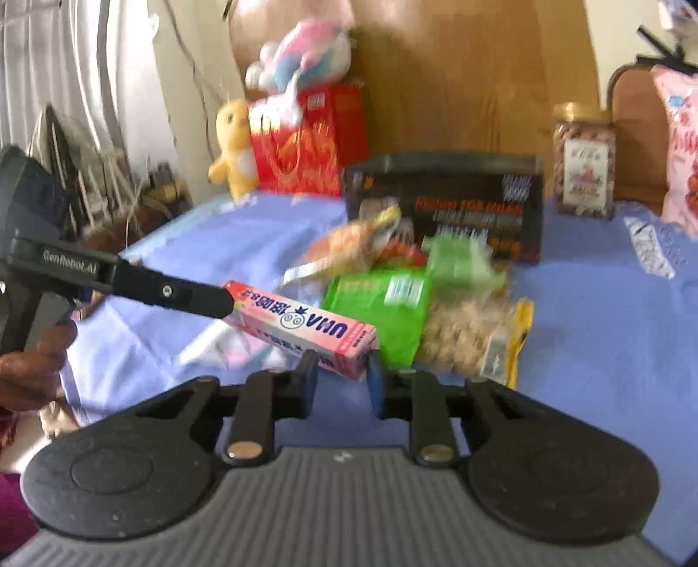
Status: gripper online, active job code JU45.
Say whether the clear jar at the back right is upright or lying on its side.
Upright
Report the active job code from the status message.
The active job code is JU45.
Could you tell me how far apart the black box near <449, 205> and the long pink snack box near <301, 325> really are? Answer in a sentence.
The distance is about 19.3 cm.
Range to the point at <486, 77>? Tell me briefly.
Approximately 40.5 cm.
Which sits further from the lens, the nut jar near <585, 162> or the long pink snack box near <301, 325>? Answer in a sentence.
The nut jar is further away.
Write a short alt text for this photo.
A gripper reaches toward packaged snacks on a table with a blue cloth, with a box, a jar and soft toys behind them.
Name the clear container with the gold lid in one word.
Jar
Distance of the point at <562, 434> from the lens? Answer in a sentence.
The depth is 5.1 cm.
